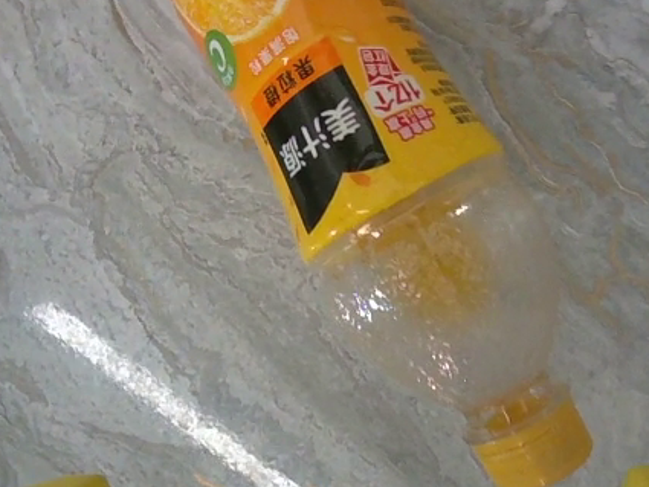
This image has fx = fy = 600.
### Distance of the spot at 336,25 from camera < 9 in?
yes

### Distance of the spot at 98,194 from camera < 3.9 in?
no

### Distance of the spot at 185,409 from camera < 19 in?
yes

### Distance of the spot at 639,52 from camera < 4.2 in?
no

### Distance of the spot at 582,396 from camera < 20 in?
yes

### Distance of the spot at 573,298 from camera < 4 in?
no

